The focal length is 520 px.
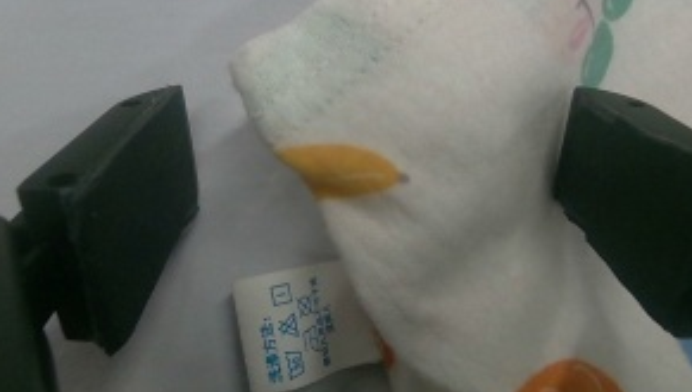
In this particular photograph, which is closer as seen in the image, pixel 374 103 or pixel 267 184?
pixel 374 103

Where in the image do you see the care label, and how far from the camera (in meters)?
(303, 343), 0.096 meters

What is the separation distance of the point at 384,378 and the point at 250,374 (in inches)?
1.08

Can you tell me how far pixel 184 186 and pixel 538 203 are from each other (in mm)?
59

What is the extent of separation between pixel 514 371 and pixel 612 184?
0.031 m

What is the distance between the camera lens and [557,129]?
0.087m

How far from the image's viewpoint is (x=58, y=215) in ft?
0.198

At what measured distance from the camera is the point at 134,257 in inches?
2.86

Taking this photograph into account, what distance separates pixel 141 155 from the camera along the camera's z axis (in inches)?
2.90

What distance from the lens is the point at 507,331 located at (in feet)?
0.249

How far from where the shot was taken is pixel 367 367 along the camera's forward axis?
104 mm

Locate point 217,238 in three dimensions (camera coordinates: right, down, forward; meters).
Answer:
(-0.025, 0.008, 0.100)

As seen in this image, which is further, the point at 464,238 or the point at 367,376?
the point at 367,376

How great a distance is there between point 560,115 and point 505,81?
1.1 cm

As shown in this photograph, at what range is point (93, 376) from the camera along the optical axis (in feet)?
0.298

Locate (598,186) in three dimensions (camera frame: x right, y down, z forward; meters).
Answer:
(0.039, -0.002, 0.079)

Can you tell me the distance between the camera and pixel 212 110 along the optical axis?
0.341 ft
